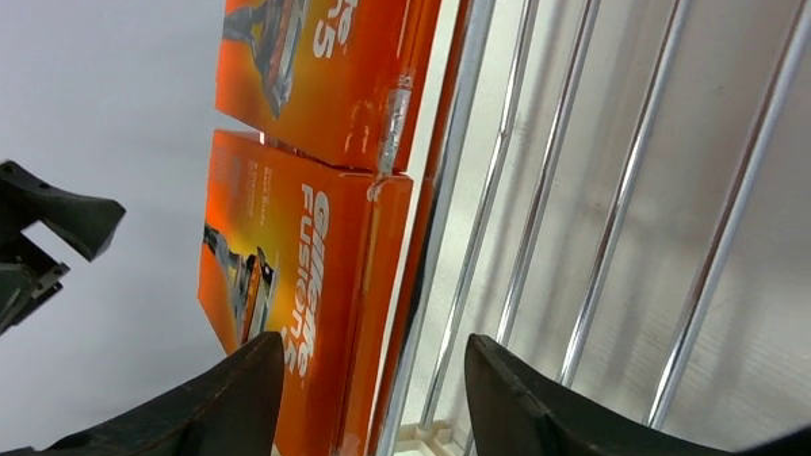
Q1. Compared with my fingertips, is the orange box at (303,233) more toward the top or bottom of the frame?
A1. Top

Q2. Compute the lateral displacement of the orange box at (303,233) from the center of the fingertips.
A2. 0.020 m to the left

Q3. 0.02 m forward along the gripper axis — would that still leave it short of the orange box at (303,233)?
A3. Yes

